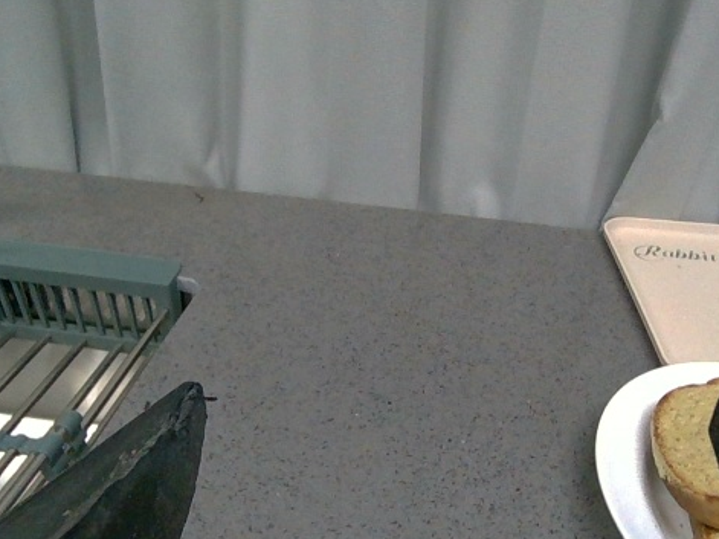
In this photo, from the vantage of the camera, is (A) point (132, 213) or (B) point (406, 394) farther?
(A) point (132, 213)

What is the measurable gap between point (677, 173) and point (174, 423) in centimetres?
64.5

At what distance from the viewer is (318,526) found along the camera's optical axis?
339 millimetres

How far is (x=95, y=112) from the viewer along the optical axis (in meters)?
0.72

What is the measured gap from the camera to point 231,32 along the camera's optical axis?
0.62 meters

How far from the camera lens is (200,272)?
22.52 inches

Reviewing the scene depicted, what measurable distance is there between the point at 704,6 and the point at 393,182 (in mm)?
334

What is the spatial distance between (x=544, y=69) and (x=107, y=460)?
58.1 centimetres

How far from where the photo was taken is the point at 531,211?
660mm

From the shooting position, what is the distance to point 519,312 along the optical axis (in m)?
0.53

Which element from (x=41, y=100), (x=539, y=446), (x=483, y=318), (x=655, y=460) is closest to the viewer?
(x=655, y=460)

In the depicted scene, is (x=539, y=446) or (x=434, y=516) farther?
(x=539, y=446)

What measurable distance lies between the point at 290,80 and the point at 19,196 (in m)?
0.33

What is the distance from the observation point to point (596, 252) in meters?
0.62

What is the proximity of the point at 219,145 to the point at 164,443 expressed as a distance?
2.149 ft

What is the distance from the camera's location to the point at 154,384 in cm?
44.0

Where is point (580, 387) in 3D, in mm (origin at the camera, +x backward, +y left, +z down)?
(-445, -166, 88)

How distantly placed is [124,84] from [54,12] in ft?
0.31

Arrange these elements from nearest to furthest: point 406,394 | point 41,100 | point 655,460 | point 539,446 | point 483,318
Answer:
point 655,460
point 539,446
point 406,394
point 483,318
point 41,100

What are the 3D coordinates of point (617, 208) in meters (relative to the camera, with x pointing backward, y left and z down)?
(-0.644, -0.279, -0.066)

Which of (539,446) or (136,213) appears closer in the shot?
(539,446)

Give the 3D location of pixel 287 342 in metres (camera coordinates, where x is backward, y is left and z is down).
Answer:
(-0.482, 0.056, 0.058)

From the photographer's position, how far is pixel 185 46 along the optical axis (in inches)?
25.30
